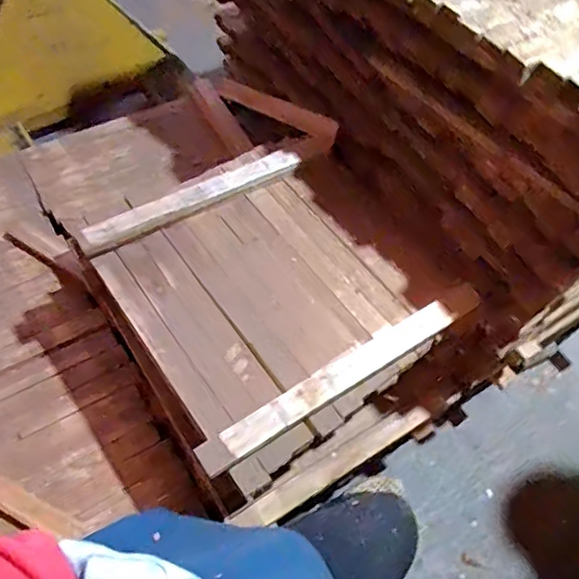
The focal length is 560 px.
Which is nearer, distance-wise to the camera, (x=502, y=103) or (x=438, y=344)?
(x=502, y=103)

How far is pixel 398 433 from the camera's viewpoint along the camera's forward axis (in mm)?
976

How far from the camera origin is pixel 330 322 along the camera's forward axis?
929mm

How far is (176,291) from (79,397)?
0.291 metres

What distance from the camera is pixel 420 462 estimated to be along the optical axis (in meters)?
1.172

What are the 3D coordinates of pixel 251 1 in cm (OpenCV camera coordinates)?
(-8.1, -61.4, 118.7)

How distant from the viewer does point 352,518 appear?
1.989 ft

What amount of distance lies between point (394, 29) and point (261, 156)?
31.9cm

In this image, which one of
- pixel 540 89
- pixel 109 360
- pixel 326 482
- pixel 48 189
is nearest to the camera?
pixel 540 89

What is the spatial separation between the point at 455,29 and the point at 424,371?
1.777 ft

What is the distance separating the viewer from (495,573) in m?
1.067

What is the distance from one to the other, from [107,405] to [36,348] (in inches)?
7.18

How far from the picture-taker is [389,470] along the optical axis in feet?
3.800

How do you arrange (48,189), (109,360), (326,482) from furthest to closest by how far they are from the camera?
(48,189) → (109,360) → (326,482)

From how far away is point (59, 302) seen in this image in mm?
1099

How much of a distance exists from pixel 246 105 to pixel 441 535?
1092 mm

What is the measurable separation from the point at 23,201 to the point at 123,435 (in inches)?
22.34

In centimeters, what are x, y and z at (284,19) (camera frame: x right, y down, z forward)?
(-1.0, -57.9, 119.5)

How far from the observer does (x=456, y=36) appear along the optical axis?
776mm

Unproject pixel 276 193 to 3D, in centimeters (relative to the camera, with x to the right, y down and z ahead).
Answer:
(-2.2, -17.1, 99.4)

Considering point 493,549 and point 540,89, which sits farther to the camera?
point 493,549

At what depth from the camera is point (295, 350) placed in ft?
3.063

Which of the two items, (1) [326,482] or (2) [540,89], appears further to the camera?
(1) [326,482]
